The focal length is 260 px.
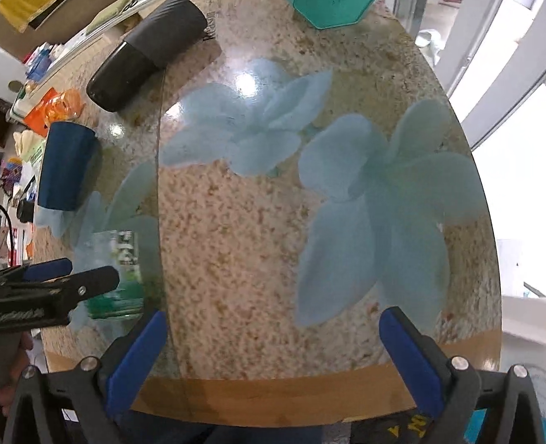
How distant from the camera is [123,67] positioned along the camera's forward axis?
232 millimetres

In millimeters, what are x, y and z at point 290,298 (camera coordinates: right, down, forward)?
(15, 64, 205)

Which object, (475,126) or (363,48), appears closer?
(363,48)

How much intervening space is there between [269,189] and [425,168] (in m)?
0.146

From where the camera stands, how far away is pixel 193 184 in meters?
0.242

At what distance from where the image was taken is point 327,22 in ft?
0.779

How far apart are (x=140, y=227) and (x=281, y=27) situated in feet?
0.991

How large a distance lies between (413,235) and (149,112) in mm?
326

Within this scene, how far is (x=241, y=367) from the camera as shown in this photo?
20.2cm

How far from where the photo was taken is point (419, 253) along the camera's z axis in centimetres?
18.9

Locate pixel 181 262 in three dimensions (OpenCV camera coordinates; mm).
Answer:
(-88, 38, 230)

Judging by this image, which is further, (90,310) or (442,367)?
(90,310)

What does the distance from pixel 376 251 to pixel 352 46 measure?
23.7cm

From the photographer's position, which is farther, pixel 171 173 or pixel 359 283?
pixel 171 173

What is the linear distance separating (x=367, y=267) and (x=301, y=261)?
0.055 metres

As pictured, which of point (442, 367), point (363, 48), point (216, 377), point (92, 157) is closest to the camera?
point (442, 367)

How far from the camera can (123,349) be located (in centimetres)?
7.2

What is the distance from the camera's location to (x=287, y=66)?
24.6 centimetres

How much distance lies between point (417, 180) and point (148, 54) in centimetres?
33.4

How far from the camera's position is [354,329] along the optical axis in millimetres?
190

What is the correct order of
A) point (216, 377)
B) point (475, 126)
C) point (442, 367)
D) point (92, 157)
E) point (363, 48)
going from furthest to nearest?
point (475, 126) → point (92, 157) → point (363, 48) → point (216, 377) → point (442, 367)

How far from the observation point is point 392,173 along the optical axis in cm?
20.5

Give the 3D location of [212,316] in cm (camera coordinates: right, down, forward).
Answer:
(-5.5, 8.5, 21.5)
